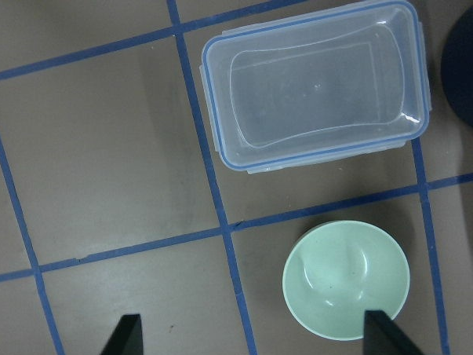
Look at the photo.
### Question for the scene: gripper goes 5 inches ahead in its facing direction — is the green bowl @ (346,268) still beyond it?
yes

### Test item: indicate whether the green bowl is located left or right of the gripper.
right

